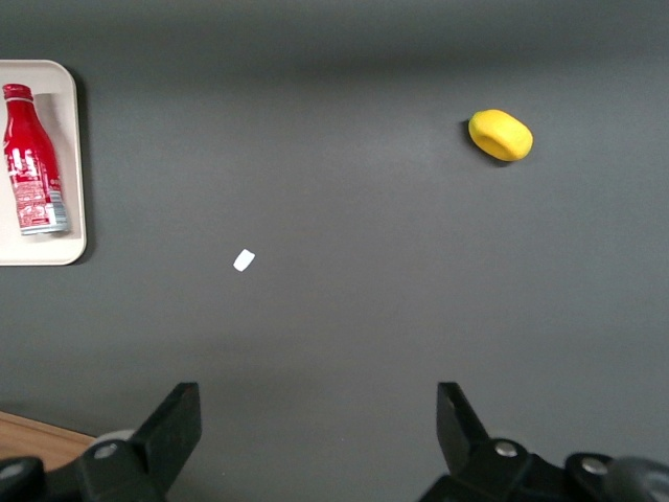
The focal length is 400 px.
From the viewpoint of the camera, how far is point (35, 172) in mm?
512

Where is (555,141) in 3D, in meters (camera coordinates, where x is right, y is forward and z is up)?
(0.300, 0.554, 0.153)

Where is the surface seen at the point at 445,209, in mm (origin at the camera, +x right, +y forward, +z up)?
(147, 557, 58)

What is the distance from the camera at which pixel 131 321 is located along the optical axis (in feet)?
1.820

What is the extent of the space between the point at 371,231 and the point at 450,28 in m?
0.294

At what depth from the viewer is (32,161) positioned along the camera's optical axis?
510 millimetres

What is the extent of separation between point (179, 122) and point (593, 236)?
0.595 metres

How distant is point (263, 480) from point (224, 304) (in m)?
0.261

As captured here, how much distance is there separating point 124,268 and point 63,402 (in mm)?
209

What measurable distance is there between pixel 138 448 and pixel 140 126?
0.532m

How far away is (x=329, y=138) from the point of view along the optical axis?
0.546 m

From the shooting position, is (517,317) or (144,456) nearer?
(144,456)

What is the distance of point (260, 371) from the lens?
1.851 feet

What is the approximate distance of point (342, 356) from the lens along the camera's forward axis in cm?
56.6

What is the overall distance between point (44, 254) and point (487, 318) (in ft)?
2.034

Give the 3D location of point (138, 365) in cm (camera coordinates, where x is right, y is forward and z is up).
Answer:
(-28.0, 55.8, -15.9)

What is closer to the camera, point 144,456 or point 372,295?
point 144,456

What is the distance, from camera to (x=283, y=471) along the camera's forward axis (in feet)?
1.886

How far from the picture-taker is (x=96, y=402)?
0.560 meters

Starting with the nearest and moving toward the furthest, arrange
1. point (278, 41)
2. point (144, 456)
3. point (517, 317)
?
point (144, 456)
point (278, 41)
point (517, 317)

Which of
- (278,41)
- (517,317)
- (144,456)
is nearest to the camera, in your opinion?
(144,456)

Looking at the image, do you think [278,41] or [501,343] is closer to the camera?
[278,41]

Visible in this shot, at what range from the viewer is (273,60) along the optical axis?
537 mm
